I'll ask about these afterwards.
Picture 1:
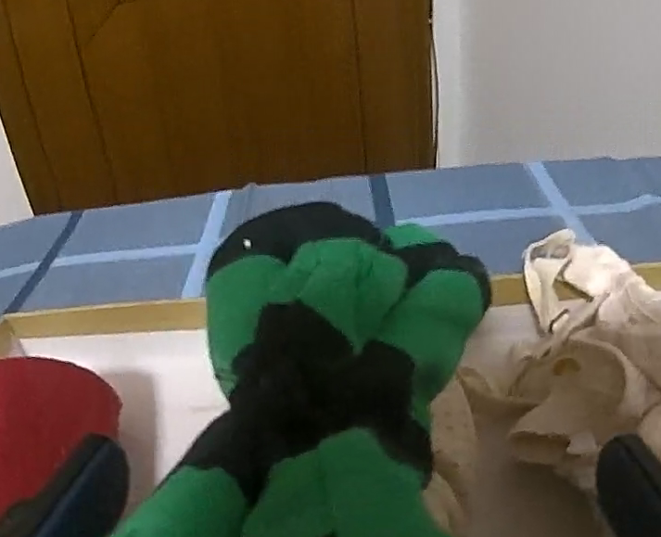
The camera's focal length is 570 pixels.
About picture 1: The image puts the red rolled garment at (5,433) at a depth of 14.8 cm.
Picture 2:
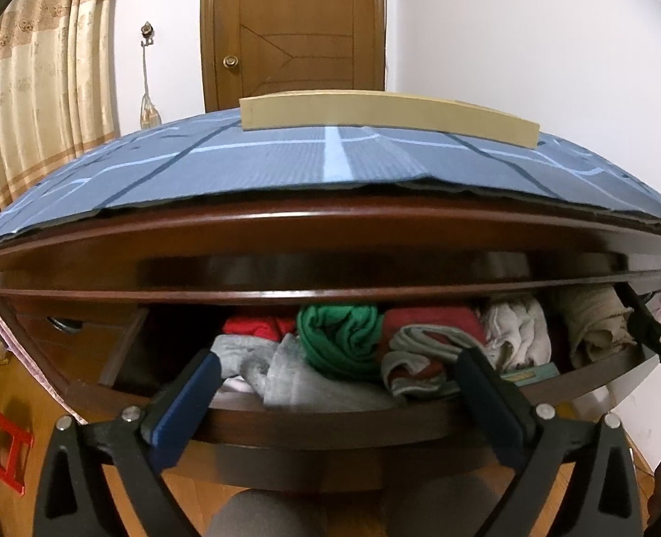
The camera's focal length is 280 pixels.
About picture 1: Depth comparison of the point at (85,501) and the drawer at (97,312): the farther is the drawer at (97,312).
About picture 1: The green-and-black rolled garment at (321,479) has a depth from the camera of 7.0 cm.
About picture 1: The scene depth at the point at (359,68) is 112.7 cm.
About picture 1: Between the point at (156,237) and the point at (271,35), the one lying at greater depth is the point at (271,35).
